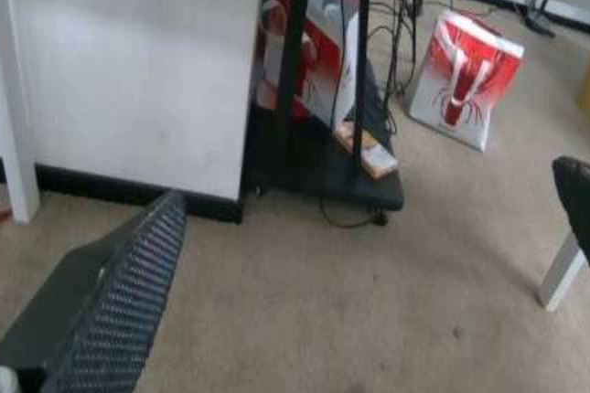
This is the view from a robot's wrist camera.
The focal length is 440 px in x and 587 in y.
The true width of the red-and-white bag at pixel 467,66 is 0.27 m.
